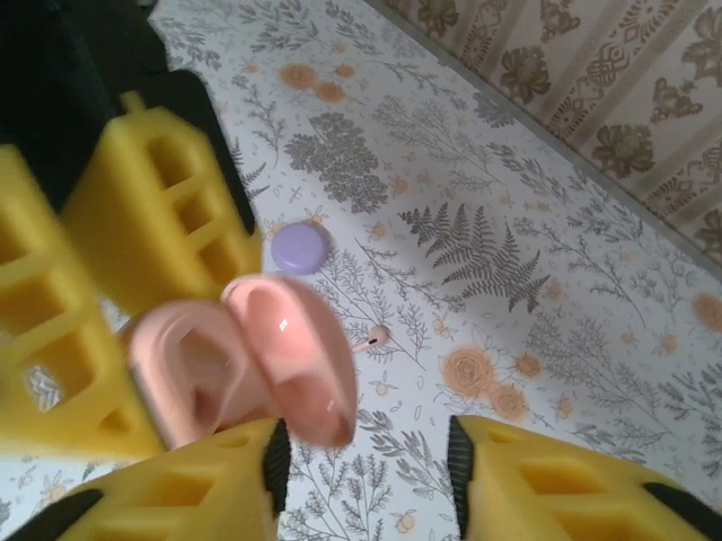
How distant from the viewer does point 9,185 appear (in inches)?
2.62

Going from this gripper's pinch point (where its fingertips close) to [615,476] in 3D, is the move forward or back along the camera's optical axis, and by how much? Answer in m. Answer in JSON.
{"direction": "back", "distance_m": 0.029}

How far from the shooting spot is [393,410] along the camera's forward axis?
361 mm

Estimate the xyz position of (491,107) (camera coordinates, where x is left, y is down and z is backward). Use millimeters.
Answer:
(-149, -190, -513)

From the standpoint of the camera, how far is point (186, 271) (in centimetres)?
9.2

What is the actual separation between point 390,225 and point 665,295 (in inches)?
11.24

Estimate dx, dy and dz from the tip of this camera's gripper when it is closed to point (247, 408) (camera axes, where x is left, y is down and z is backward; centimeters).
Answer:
(2.6, -0.6, 0.0)

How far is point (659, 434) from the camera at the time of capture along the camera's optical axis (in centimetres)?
38.0

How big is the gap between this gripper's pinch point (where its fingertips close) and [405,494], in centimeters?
28.1

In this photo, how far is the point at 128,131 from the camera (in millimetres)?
83

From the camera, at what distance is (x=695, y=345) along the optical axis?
42.0 centimetres

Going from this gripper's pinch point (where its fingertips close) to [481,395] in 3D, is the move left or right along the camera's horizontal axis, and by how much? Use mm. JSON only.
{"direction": "right", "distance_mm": 99}

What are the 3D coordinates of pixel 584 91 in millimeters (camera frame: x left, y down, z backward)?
(-240, -194, -475)

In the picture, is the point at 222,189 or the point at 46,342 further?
the point at 222,189

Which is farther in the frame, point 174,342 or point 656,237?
point 656,237

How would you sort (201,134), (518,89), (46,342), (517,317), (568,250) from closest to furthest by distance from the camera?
(46,342) < (201,134) < (517,317) < (568,250) < (518,89)

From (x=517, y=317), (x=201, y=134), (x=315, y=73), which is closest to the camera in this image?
(x=201, y=134)

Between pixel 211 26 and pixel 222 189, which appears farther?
pixel 211 26

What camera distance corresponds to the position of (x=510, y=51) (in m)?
0.51

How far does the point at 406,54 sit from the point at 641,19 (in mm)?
244

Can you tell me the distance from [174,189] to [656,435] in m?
0.44

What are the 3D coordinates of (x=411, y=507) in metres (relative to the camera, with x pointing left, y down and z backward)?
(-0.036, 0.181, -0.333)

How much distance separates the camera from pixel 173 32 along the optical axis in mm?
501

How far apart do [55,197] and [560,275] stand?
426mm

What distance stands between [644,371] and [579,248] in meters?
0.13

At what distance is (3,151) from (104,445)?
51mm

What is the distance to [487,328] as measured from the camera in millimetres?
401
